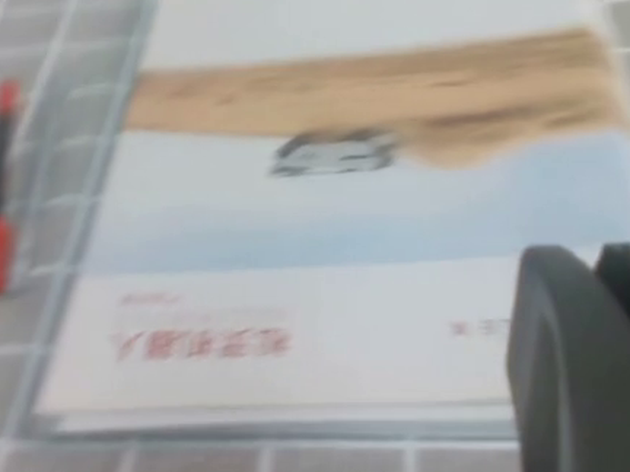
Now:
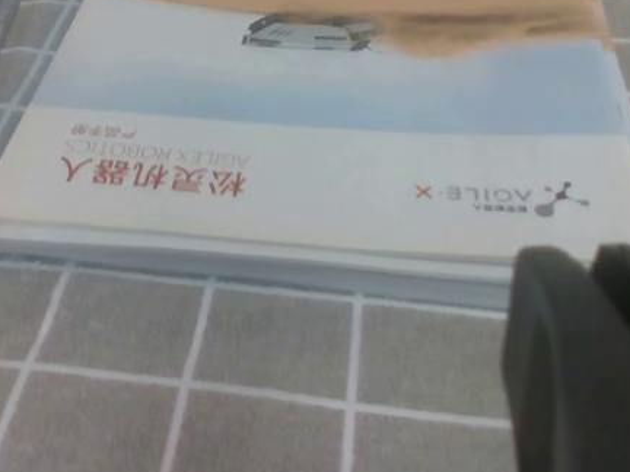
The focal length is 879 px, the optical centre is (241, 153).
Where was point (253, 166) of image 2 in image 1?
[294, 320]
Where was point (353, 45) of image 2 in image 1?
[379, 163]
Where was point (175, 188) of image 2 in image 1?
[224, 354]
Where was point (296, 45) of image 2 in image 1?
[322, 170]
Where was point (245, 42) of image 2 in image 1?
[275, 173]
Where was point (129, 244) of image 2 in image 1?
[186, 423]
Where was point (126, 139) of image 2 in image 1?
[172, 304]
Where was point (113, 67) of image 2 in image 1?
[150, 219]
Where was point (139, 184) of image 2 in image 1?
[189, 354]
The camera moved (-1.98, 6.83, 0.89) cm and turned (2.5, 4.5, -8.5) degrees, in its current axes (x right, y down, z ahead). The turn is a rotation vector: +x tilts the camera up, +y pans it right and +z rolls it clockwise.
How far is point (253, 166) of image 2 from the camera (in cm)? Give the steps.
Match in image 1: (294, 320)
Lens distortion: small
Corrected for the turn = (294, 320) rotated by (-2.5, -4.5, 8.5) degrees = (197, 361)
Disparity in y = 361 - 166 = 195 px
Pixels from centre = 361 - 153 = 208 px
Depth = (focal length * move down - pixels from centre * move ahead) / disparity = (879 * 6.83 - 208 * 0.89) / 195 = (6003.57 - 185.12) / 195 = 5818.45 / 195 = 29.8 cm
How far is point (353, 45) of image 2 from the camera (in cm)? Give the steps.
Match in image 1: (379, 163)
Lens distortion: small
Corrected for the turn = (379, 163) rotated by (-2.5, -4.5, 8.5) degrees = (304, 216)
Disparity in y = 216 - 45 = 171 px
Pixels from centre = 216 - 153 = 63 px
Depth = (focal length * move down - pixels from centre * move ahead) / disparity = (879 * 6.83 - 63 * 0.89) / 171 = (6003.57 - 56.07) / 171 = 5947.5 / 171 = 34.8 cm
